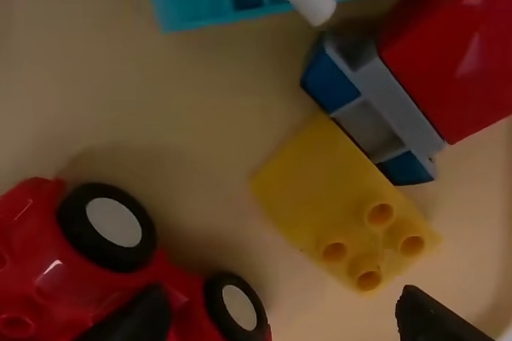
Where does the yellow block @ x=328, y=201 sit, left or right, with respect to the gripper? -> right
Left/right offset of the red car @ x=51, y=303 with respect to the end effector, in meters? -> 0.053 to the left
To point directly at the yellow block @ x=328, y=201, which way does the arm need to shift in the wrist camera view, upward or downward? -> up
